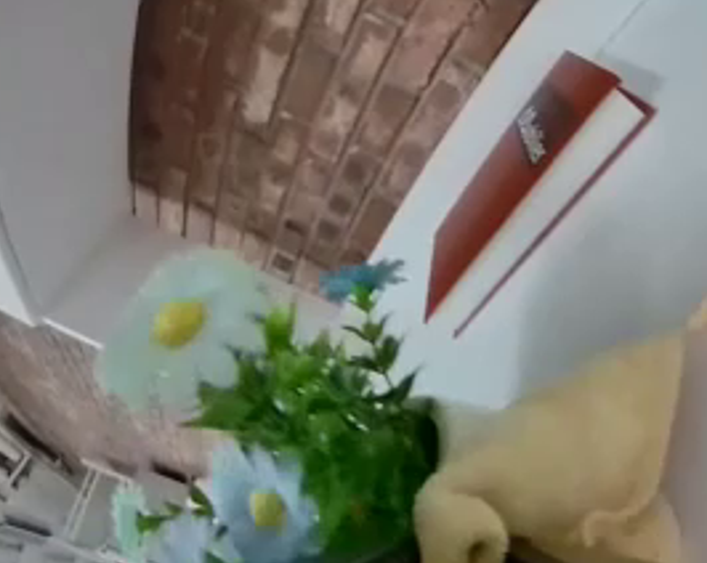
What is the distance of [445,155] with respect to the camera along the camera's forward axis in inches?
19.09

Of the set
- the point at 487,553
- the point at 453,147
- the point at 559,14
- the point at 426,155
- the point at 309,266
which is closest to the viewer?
the point at 487,553

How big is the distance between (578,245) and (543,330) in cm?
6.2

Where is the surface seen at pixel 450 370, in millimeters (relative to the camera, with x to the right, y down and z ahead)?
(85, 79, 346)

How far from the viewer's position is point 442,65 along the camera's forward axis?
1.593 feet

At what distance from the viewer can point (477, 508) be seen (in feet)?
0.284

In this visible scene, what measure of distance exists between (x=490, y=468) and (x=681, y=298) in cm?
12.0

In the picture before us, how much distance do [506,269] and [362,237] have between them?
1.399 feet

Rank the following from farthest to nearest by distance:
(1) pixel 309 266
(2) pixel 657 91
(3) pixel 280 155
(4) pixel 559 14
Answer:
(1) pixel 309 266, (3) pixel 280 155, (4) pixel 559 14, (2) pixel 657 91

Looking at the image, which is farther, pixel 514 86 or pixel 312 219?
pixel 312 219

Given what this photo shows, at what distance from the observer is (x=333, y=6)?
476 mm

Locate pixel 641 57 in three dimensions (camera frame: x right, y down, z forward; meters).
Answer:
(0.220, -0.195, 0.258)

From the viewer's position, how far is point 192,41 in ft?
1.809

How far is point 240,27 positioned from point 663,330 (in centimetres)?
60.4

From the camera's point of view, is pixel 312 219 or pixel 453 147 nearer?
pixel 453 147

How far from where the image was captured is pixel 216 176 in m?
0.711

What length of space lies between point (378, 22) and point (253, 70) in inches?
7.47

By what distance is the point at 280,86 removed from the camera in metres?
0.570

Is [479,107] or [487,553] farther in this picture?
[479,107]

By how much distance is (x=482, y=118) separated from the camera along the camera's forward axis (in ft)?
1.427

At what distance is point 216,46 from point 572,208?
0.532 m

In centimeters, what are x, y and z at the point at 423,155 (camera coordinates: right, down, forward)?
(9.7, -18.5, 57.7)

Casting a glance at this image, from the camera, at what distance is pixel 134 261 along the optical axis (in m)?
0.672
